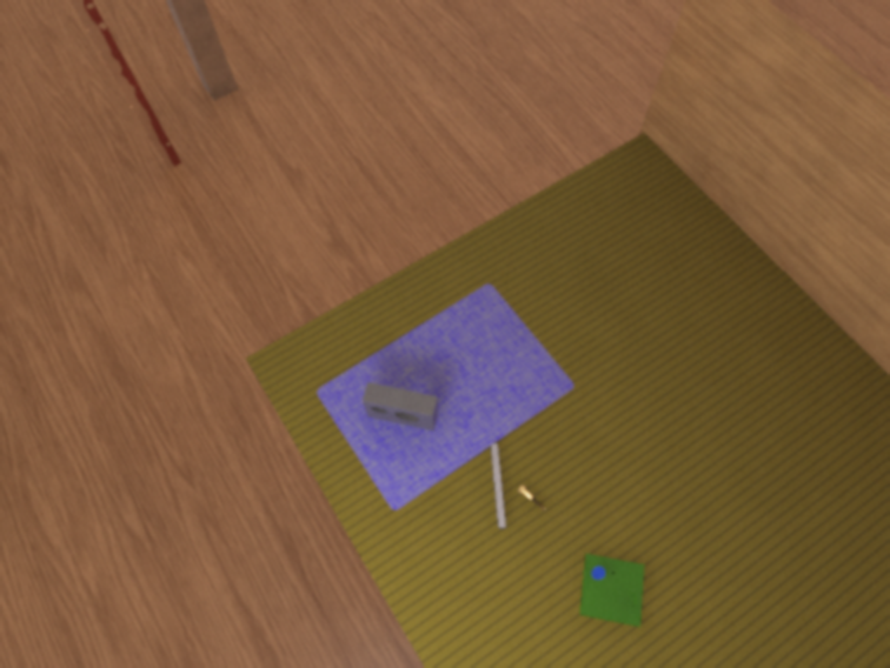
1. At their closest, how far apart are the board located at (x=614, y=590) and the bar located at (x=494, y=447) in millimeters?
133 mm
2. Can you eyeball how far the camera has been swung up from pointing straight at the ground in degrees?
25 degrees
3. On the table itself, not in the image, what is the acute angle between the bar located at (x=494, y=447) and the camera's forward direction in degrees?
2 degrees
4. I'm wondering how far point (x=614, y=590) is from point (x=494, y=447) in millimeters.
288 mm
